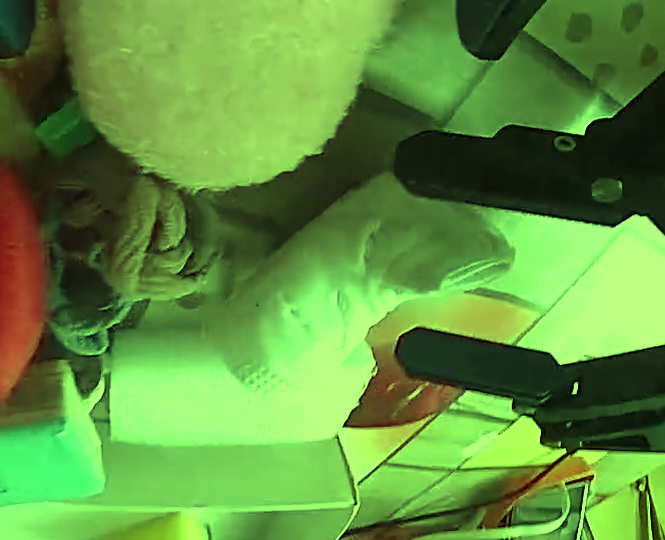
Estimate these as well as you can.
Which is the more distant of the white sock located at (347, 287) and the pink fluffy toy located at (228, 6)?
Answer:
the white sock
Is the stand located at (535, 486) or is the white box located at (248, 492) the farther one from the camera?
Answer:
the stand
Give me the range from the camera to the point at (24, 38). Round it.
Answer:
4 inches
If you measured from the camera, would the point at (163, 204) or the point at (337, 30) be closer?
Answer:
the point at (337, 30)
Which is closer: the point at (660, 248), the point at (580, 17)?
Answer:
the point at (580, 17)
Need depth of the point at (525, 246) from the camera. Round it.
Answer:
8 inches
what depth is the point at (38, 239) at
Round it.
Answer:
4 inches
